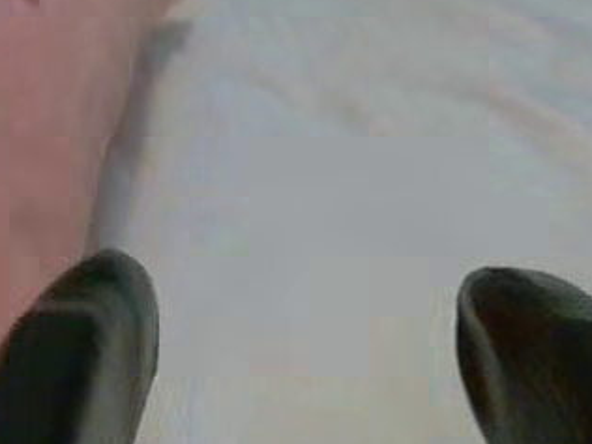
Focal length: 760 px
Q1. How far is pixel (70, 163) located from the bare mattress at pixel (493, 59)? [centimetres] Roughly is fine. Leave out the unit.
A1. 20

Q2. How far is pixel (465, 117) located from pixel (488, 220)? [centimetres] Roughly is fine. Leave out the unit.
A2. 7

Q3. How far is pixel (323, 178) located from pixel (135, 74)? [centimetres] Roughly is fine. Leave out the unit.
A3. 14

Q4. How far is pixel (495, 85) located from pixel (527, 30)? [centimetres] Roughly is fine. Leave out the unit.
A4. 5

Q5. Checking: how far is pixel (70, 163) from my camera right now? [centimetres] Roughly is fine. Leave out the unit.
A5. 26

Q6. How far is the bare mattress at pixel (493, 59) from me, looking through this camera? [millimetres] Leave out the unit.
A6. 354

